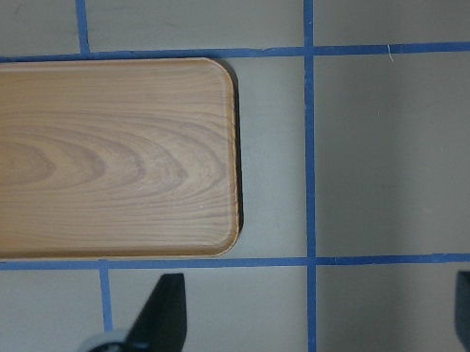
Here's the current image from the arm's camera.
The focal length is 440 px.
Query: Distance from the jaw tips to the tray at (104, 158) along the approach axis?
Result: I'd say 339 millimeters.
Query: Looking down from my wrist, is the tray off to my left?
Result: Yes.
